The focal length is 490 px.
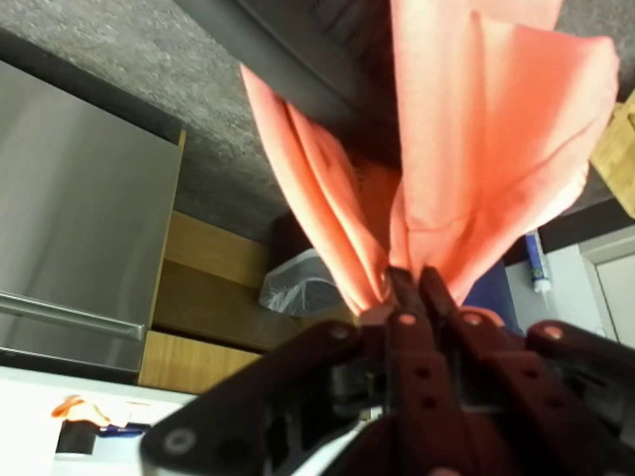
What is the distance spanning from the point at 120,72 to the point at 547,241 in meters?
1.810

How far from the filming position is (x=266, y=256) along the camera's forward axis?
248.1cm

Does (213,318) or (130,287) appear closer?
(130,287)

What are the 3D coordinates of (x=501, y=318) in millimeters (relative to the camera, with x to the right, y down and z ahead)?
(649, 284, 1710)

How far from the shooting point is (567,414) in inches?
3.36

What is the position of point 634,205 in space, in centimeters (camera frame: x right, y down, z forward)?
(103.6, -10.5, 158.8)

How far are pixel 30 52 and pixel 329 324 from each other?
164.0 cm

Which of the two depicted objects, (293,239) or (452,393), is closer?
(452,393)

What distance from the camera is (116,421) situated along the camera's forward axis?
133.4 cm

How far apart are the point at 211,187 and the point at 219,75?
64.7cm

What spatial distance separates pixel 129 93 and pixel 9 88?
34.4 cm

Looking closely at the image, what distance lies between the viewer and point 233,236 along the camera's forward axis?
2.396m

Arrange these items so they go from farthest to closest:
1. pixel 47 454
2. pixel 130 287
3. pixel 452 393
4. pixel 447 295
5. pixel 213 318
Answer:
1. pixel 213 318
2. pixel 130 287
3. pixel 47 454
4. pixel 447 295
5. pixel 452 393

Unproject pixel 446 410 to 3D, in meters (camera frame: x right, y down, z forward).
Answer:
(0.023, 0.031, 0.087)

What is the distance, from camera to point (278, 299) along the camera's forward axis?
209.3 centimetres

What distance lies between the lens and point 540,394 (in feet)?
0.299

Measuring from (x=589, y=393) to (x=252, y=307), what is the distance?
214.4 cm

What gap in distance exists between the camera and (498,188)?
16.6 centimetres

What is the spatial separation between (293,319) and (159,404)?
110.3 cm

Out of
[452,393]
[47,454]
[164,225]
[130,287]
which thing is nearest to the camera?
[452,393]

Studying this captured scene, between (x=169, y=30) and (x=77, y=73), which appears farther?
(x=77, y=73)

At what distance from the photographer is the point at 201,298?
2.058m

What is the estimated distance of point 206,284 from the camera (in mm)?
2125
